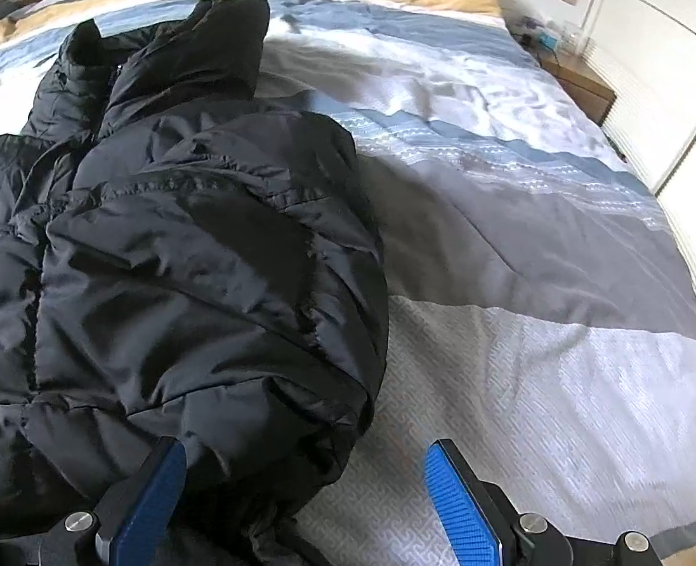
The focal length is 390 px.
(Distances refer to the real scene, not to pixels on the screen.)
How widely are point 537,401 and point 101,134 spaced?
1.380 ft

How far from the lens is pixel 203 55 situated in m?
0.32

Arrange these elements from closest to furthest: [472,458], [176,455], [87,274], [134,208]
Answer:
1. [176,455]
2. [87,274]
3. [134,208]
4. [472,458]

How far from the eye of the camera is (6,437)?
0.10 metres

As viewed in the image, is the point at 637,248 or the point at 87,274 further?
the point at 637,248

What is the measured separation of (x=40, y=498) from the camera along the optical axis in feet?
0.33

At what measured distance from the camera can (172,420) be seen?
125 mm

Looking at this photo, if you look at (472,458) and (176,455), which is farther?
(472,458)

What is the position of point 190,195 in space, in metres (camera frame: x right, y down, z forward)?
(-0.073, -0.043, 0.173)

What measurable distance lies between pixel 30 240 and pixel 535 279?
337mm

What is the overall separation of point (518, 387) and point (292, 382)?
0.16 meters

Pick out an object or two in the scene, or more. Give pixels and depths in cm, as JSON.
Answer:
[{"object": "small bedside table", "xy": [582, 77], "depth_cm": 104.8}]

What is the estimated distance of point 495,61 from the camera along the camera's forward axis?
0.62 meters

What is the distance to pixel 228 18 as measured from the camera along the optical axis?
0.34 metres

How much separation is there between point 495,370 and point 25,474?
0.26 metres

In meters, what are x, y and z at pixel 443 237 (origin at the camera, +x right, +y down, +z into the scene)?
(0.073, -0.035, 0.291)

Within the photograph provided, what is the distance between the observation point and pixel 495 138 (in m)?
0.42

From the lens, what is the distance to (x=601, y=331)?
0.905 feet
